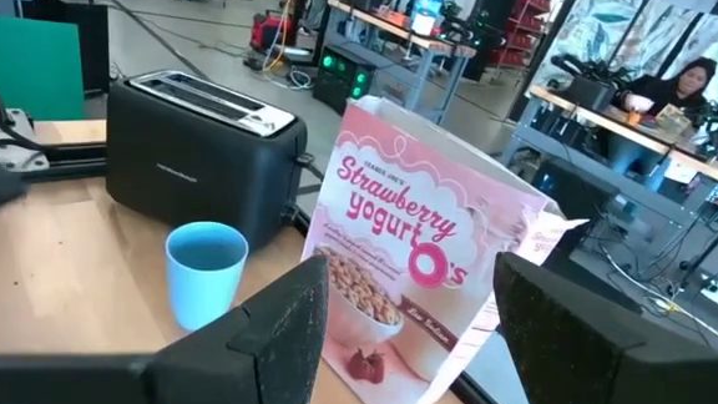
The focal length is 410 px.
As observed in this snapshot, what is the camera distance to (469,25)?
3.354 meters

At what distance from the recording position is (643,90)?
8.745 feet

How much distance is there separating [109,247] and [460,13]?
363.7cm

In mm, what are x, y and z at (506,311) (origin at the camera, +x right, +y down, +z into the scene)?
(36, 26, 96)

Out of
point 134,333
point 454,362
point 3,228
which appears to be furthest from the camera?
point 3,228

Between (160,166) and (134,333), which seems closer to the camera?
(134,333)

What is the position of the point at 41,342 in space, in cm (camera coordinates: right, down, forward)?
(-30.1, 13.3, 38.6)

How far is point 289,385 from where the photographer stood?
0.071 metres

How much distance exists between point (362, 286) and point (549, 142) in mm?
2703

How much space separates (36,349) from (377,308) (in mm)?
320

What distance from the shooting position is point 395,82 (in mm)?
3550

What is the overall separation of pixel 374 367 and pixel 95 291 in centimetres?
31.7

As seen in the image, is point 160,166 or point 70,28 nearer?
point 160,166

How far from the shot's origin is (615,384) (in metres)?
0.059

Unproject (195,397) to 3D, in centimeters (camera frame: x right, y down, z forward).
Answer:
(-1.7, 2.0, 4.2)

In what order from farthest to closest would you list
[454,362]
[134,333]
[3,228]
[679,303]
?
[679,303] > [3,228] > [134,333] > [454,362]

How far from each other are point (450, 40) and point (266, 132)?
320.9 centimetres

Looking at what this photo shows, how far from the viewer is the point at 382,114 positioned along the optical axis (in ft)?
1.285

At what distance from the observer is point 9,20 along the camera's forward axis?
1349 millimetres

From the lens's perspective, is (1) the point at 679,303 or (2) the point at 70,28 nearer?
(2) the point at 70,28

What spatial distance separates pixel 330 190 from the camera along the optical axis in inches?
15.87

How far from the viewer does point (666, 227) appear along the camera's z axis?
8.266ft

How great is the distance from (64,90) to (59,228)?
1.338m
